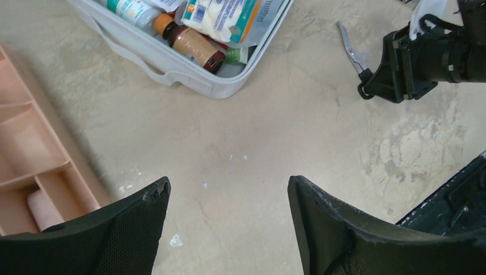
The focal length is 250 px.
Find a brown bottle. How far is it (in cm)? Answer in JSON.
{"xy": [188, 42], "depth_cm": 31.7}
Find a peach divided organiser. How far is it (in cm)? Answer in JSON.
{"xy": [51, 190], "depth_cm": 26.3}
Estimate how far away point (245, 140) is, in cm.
37.4
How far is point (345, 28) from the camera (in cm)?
43.8
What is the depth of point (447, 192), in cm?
44.9
